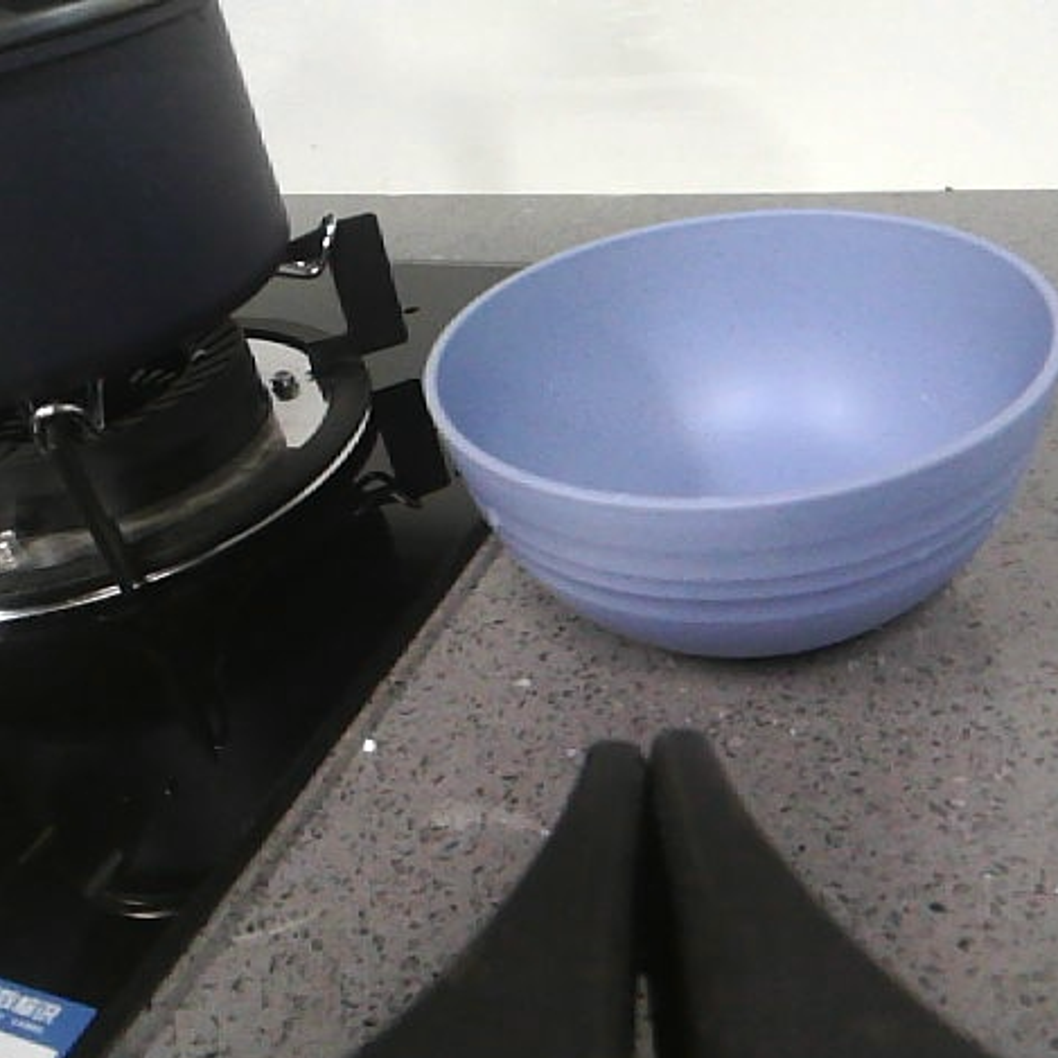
<question>How about the lighter blue bowl, does it exceed 200 millimetres across?</question>
<answer>no</answer>
<question>What's the depth of the pot in this frame? Use mm.</question>
<answer>approx. 278 millimetres</answer>
<question>In this picture, how far from the camera is the lighter blue bowl? Use mm.</question>
<answer>approx. 330 millimetres</answer>
